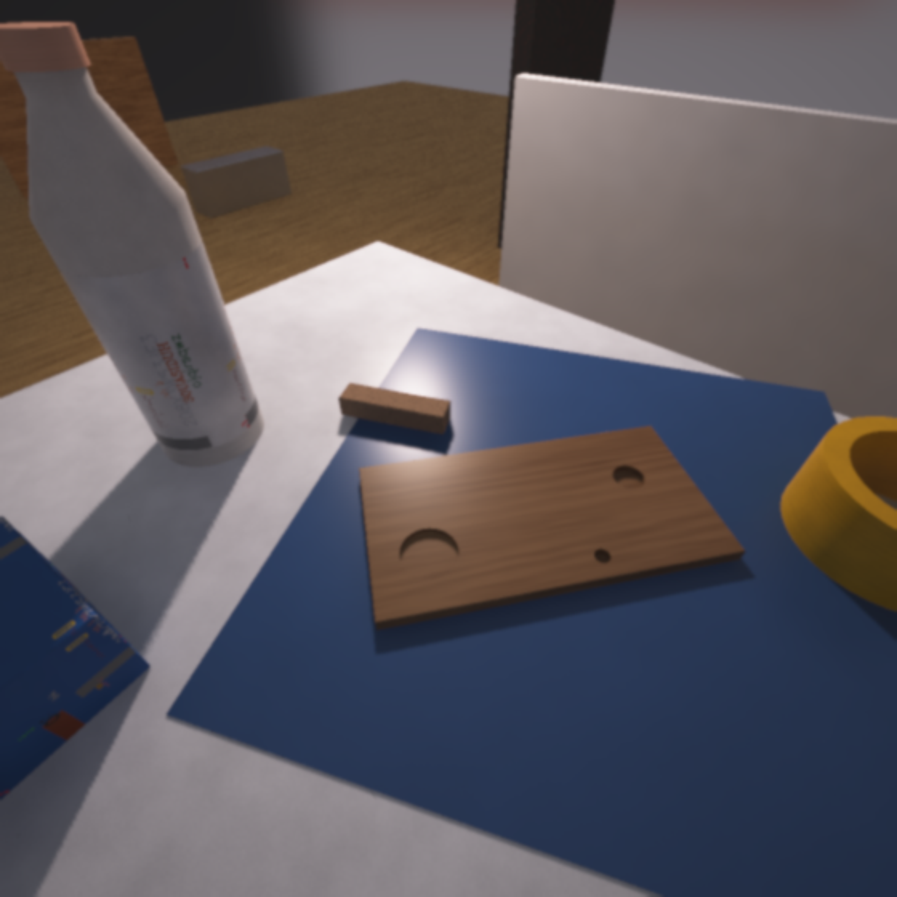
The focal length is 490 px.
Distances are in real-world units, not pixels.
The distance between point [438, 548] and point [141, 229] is 0.21 m.
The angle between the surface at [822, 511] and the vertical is 0 deg.
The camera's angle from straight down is 46 deg.
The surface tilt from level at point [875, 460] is 90 deg.
